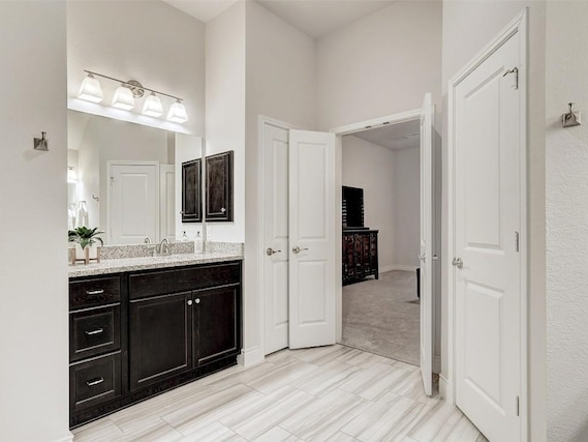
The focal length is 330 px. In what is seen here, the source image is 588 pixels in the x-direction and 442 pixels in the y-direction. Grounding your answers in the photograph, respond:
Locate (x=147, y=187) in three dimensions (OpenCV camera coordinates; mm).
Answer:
(-1308, -295, 3014)

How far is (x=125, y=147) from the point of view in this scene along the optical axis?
2.90 meters

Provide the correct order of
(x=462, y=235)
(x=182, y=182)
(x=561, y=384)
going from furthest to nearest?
(x=182, y=182)
(x=462, y=235)
(x=561, y=384)

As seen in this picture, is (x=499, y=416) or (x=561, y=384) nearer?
(x=561, y=384)

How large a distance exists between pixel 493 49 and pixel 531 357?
5.17 feet

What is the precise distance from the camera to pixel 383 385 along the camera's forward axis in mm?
2535

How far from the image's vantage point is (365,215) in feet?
25.3

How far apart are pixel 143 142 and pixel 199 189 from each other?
0.65m

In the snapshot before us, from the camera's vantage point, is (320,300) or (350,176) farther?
(350,176)

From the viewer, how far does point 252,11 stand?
119 inches

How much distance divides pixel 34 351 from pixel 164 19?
9.21 ft

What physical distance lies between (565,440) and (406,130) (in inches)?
249

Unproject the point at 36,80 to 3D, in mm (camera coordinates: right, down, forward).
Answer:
(-1321, -722, 1752)

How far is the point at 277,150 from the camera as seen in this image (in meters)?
3.25

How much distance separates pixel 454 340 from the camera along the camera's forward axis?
218 centimetres

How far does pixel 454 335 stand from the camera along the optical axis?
217 cm

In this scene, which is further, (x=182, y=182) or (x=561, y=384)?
(x=182, y=182)

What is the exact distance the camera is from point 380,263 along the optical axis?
316 inches

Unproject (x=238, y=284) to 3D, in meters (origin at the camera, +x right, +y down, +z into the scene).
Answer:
(-0.49, 0.56, 2.95)

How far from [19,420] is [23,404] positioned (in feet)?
0.25

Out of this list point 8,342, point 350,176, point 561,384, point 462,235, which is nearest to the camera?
point 561,384

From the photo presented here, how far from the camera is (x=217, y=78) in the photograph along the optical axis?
10.7 ft

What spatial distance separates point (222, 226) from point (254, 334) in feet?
3.41
